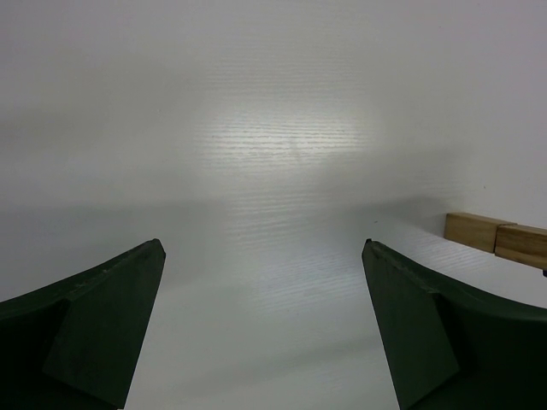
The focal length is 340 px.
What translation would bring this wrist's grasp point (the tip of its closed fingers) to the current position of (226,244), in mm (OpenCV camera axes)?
(-36, 15, 140)

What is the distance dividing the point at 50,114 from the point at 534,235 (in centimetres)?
38.9

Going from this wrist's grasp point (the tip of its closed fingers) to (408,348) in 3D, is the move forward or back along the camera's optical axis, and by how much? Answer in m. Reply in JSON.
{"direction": "back", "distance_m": 0.048}

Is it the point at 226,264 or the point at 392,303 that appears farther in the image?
the point at 226,264

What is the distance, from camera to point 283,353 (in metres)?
0.33

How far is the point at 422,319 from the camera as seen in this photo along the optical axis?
0.09m

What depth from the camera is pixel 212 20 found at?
0.26 m

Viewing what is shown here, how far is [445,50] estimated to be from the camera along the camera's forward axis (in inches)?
13.08

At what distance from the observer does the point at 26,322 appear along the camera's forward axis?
0.226ft

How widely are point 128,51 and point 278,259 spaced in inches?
8.09

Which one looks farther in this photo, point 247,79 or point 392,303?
point 247,79

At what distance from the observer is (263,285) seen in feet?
1.01

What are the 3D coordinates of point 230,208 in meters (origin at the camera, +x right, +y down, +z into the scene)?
(-0.039, 0.003, 0.285)

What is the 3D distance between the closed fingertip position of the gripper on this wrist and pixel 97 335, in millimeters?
73

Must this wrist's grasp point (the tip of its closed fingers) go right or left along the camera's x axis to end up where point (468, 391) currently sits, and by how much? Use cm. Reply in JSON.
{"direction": "right", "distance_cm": 4.9}

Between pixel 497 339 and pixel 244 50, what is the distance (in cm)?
26.4

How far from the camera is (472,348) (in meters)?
0.07

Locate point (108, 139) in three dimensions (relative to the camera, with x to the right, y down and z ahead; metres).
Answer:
(-0.125, -0.049, 0.246)

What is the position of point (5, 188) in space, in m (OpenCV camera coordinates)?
(-0.188, -0.012, 0.230)

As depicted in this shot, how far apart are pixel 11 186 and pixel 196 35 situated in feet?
0.56

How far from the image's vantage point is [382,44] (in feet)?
1.01

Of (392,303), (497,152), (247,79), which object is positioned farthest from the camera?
(497,152)

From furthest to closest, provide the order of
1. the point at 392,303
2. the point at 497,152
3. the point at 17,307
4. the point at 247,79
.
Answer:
the point at 497,152
the point at 247,79
the point at 392,303
the point at 17,307

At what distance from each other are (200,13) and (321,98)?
4.69 inches

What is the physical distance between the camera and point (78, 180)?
0.24m

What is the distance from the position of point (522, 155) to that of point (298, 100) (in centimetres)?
29.2

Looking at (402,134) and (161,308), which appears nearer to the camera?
(161,308)
